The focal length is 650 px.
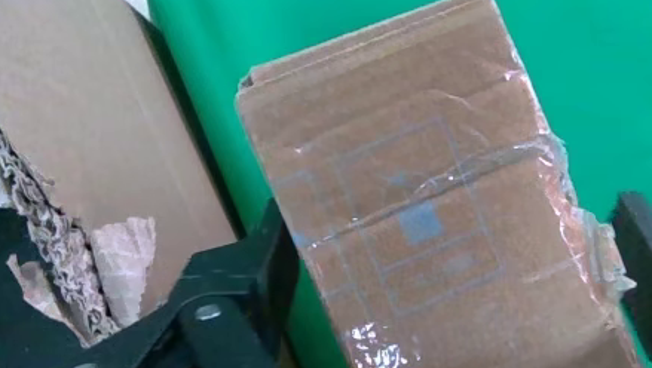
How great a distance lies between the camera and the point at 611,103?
348mm

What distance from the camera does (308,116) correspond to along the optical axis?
139mm

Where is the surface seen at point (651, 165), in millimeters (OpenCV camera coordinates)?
(184, -11, 345)

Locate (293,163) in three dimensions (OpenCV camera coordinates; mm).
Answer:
(-6, -4, 139)

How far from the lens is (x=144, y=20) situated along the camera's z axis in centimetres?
37.1

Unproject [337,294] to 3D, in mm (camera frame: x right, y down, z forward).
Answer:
(3, 23, 137)

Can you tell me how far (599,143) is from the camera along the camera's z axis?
348mm

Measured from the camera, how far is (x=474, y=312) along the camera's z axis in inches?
5.21

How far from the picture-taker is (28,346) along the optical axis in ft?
1.25

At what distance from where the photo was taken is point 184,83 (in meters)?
0.37

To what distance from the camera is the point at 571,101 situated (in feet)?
1.15

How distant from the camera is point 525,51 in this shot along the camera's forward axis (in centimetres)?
35.2
